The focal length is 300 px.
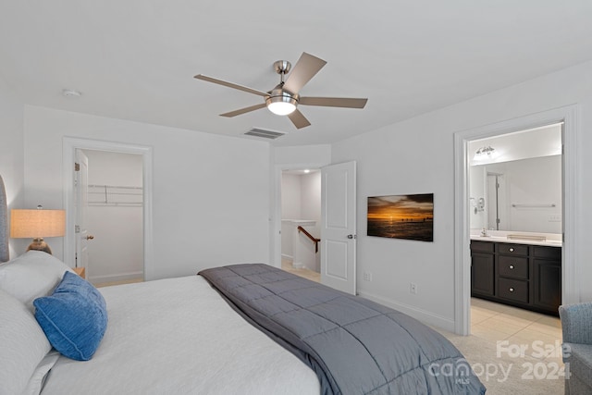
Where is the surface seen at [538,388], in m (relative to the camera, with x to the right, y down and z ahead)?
(1.75, 1.38, 2.16)

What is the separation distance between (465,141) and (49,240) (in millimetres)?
4531

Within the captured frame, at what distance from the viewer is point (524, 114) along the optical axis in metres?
2.60

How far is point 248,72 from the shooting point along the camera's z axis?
2352 mm

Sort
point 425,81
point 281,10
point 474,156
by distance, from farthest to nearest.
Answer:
point 474,156 > point 425,81 > point 281,10

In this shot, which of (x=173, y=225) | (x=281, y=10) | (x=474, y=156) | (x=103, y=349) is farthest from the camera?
(x=474, y=156)

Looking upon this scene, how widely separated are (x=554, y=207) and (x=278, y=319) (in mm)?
4314

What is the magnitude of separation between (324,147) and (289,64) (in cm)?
275

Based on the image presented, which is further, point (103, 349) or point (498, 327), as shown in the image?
point (498, 327)

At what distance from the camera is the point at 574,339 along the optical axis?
1.89 m

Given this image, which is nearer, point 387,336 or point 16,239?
point 387,336

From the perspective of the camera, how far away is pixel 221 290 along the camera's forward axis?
2.28m

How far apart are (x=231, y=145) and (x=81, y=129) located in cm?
181

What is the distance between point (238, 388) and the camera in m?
1.12

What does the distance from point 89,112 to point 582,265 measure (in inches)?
191

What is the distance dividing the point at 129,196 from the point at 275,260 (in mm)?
2718

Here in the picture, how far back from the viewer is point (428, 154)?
134 inches

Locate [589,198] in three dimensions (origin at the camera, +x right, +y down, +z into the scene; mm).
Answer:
(2190, 7, 2234)

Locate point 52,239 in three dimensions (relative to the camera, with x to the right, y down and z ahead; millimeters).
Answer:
(-2645, 452, 3252)

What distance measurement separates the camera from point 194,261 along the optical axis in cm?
408

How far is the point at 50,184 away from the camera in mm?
3244

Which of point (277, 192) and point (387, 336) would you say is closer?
point (387, 336)

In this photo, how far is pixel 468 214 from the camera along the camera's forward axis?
3.05 metres
